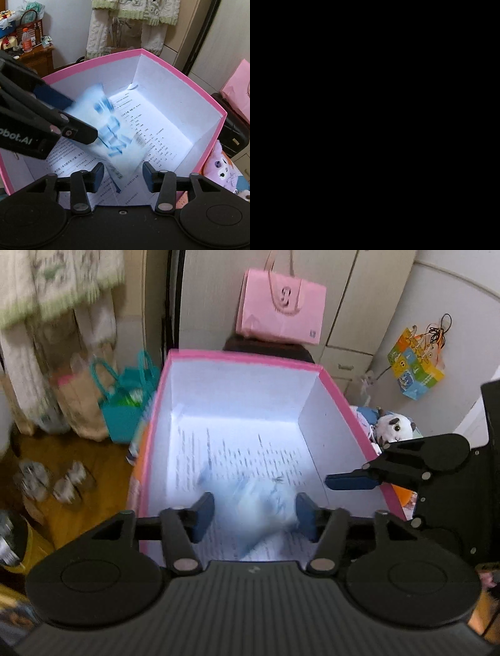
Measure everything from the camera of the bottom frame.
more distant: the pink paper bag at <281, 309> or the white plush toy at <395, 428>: the pink paper bag
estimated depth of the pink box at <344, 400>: 255 millimetres
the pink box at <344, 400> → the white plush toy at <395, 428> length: 146 millimetres
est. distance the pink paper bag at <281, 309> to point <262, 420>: 601 millimetres
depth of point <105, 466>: 926 millimetres
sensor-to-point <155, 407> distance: 180 millimetres
